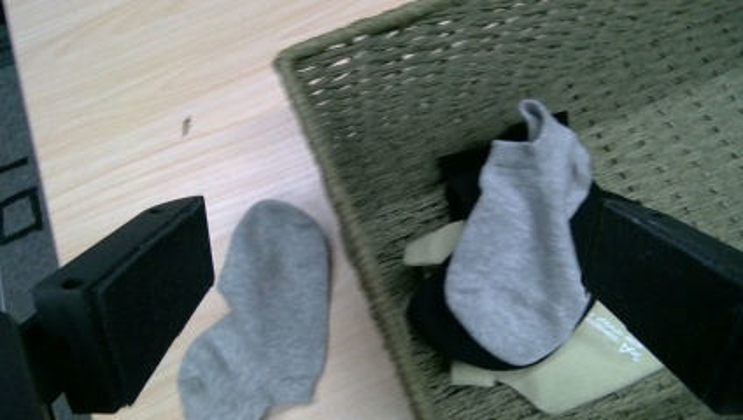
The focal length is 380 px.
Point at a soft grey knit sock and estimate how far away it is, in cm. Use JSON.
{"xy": [517, 296], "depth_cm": 20.5}
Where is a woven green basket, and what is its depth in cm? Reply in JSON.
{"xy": [409, 84], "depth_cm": 21.1}
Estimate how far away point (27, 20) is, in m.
0.313
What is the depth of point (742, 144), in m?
0.258
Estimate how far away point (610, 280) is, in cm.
8.6
